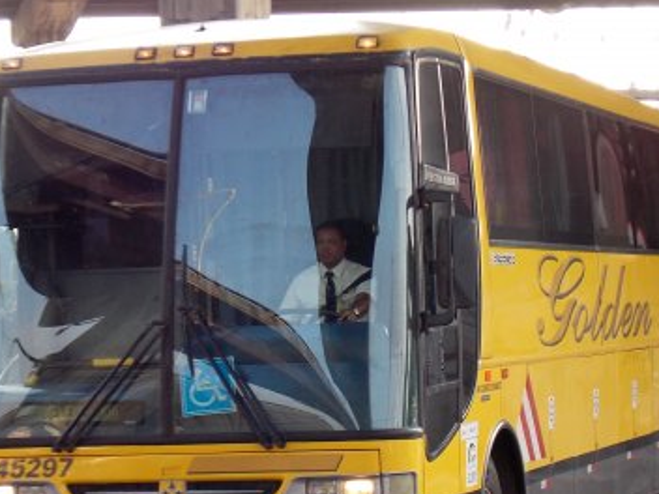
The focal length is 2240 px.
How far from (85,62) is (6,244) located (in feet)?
3.25

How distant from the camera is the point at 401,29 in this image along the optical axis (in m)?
10.9

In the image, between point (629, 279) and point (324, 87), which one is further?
point (629, 279)

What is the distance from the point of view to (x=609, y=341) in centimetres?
1488

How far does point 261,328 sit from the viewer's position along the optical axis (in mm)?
10369

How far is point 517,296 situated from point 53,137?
9.79 ft

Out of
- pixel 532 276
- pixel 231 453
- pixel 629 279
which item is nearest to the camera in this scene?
pixel 231 453

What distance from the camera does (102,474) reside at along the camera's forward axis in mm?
10401

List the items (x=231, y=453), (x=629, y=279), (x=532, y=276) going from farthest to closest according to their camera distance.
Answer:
1. (x=629, y=279)
2. (x=532, y=276)
3. (x=231, y=453)

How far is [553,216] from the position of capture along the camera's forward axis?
44.3ft

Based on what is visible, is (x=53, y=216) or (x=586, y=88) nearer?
(x=53, y=216)

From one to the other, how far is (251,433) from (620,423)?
17.8 ft

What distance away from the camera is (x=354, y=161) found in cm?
1052

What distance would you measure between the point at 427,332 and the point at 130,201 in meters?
1.55

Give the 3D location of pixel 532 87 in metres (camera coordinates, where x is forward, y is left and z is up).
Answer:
(13.30, -1.21, 0.95)

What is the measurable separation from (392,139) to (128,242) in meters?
1.34

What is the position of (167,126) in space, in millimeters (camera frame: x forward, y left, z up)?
(10732, 776, 579)

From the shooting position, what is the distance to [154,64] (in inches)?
429

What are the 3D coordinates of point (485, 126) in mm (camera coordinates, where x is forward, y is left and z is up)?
(12087, -843, 651)

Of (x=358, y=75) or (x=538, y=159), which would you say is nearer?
(x=358, y=75)

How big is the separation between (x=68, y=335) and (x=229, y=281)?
0.81 m

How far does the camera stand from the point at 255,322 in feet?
34.1

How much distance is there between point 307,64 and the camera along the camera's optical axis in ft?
35.2
